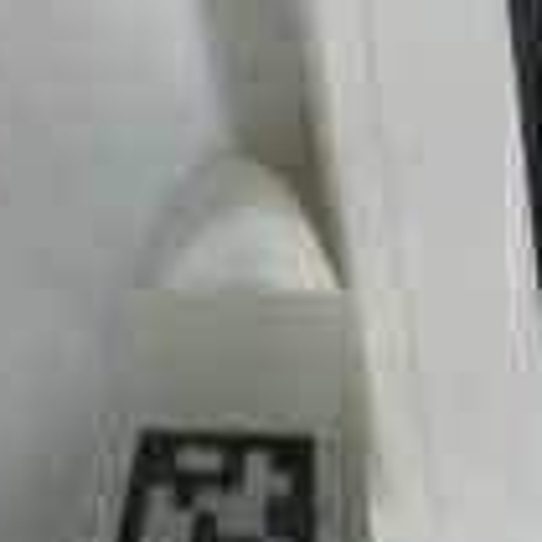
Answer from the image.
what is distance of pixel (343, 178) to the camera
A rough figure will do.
approx. 13 cm
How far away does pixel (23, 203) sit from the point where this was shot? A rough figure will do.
approx. 15 cm
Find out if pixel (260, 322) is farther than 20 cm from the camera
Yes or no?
no
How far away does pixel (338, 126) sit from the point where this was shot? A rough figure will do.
approx. 13 cm
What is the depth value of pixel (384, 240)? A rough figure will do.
approx. 14 cm
